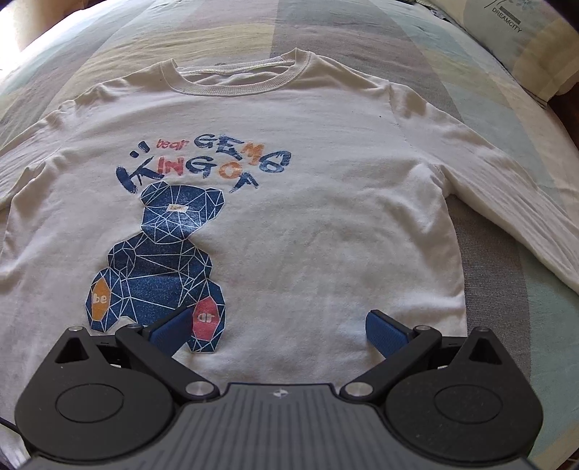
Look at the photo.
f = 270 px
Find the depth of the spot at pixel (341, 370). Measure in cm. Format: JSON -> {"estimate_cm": 14.1}
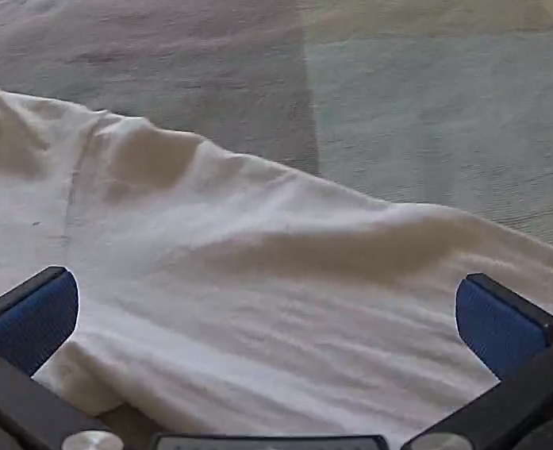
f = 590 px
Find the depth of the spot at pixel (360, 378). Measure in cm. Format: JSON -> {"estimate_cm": 19.6}
